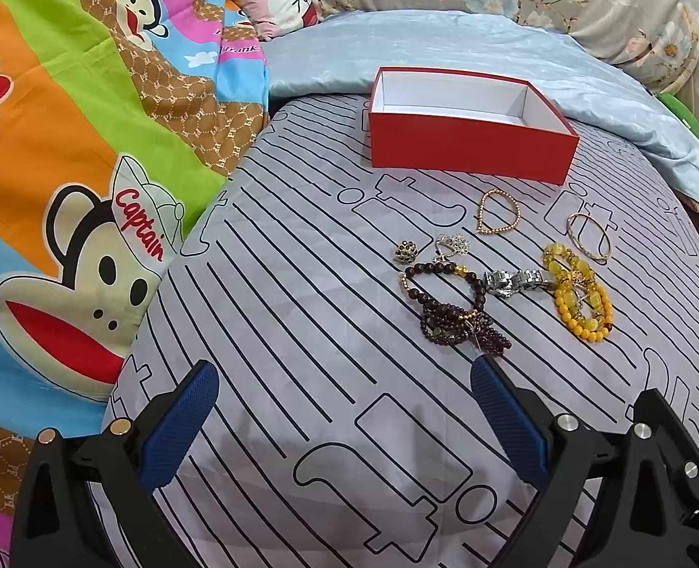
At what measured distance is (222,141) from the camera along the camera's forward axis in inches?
16.53

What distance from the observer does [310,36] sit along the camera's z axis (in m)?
0.653

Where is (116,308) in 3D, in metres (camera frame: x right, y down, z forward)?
(-0.196, 0.024, 0.207)

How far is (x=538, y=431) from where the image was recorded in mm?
65

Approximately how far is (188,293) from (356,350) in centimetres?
15.0

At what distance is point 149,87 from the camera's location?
0.282 meters

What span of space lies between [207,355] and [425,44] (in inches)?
29.25

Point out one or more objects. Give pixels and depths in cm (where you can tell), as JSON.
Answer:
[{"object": "cartoon monkey blanket", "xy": [65, 153]}, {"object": "striped grey bedsheet", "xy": [292, 324], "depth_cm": 21.8}]

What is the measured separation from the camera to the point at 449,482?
0.480 ft

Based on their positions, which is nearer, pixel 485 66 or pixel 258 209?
pixel 258 209

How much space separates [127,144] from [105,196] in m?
0.064

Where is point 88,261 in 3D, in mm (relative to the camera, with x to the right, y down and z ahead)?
(-210, -15, 184)

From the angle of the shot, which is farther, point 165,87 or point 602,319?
point 165,87

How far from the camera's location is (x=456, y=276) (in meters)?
0.230

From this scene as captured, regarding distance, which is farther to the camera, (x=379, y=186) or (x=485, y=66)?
(x=485, y=66)

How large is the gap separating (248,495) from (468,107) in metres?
0.517

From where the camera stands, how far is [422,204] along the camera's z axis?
0.275m

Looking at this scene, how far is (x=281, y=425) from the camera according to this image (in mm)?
177
